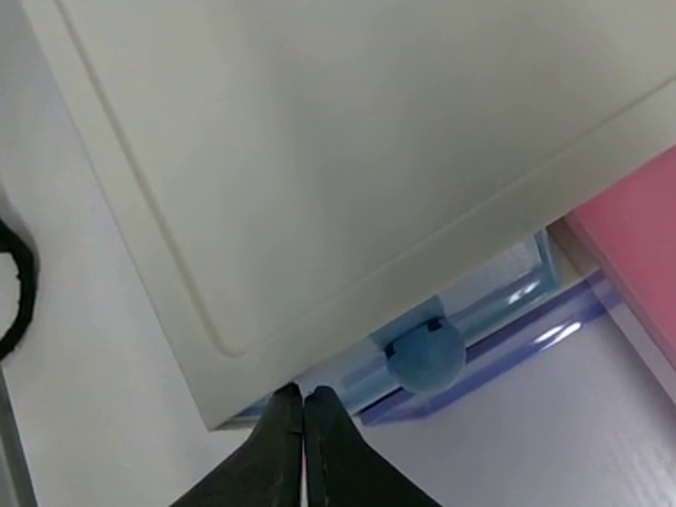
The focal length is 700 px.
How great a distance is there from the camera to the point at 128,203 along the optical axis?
15.2 cm

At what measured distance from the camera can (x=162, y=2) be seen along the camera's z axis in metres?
0.16

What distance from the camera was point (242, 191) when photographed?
14.4 cm

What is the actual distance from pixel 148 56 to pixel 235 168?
37 millimetres

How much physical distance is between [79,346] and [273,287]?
245 mm

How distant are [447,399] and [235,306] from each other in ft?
0.52

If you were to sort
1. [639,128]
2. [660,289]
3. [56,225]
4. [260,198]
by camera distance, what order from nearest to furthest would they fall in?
1. [639,128]
2. [260,198]
3. [660,289]
4. [56,225]

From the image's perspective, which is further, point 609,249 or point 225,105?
point 609,249

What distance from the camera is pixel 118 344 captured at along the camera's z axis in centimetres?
34.0

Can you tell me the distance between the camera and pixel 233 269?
0.14 m

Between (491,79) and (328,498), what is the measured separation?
84mm

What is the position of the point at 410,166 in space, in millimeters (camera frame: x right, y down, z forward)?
(13, -16, 134)

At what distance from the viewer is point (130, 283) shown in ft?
1.13

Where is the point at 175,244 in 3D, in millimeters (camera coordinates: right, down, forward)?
(-34, -2, 147)

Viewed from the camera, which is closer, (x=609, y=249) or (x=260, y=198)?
(x=260, y=198)

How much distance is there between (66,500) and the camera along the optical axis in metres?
0.33

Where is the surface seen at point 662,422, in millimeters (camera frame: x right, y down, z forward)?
(117, 61, 251)

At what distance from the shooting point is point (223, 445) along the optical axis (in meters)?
0.31

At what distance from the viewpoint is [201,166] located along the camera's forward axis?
0.488 feet

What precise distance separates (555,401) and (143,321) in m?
0.19

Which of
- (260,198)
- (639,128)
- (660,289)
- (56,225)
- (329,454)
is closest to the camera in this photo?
(329,454)

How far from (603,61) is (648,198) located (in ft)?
0.51
